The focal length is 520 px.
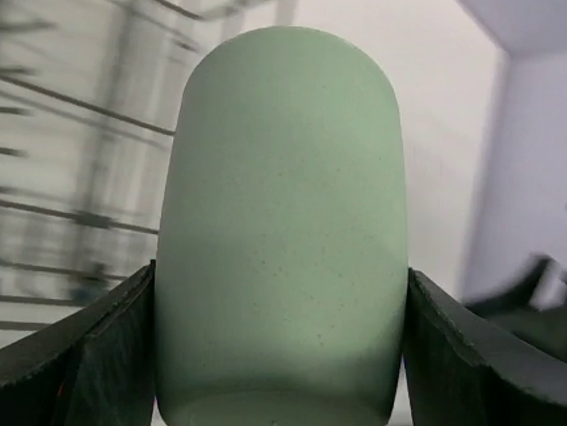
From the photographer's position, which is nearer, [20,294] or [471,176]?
[20,294]

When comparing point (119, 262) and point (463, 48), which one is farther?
point (463, 48)

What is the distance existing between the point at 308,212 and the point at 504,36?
3.091 feet

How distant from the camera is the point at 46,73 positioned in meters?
0.43

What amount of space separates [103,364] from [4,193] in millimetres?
370

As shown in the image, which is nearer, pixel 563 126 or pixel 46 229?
pixel 46 229

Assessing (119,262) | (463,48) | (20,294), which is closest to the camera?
(20,294)

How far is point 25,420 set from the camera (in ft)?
0.23

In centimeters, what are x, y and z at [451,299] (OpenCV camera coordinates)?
(3.7, 1.9, 11.4)

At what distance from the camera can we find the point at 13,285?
426 mm

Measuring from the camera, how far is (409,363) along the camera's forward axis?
4.99 inches

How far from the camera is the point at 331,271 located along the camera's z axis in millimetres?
111

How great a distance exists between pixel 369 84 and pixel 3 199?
369 millimetres

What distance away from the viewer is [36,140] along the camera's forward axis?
1.408 ft

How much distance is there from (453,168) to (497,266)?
7.97 inches

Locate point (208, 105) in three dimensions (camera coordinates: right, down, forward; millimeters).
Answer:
(-19, -27, 133)

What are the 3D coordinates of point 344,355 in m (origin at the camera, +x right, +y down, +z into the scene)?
(0.013, 0.029, 0.106)

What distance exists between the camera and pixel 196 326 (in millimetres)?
109

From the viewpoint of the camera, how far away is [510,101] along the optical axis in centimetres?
97.4

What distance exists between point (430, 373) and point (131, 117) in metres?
0.43

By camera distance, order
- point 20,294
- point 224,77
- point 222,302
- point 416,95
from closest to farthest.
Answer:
point 222,302 → point 224,77 → point 20,294 → point 416,95

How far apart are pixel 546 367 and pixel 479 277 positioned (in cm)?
91.9

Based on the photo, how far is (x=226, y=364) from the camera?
0.10 metres
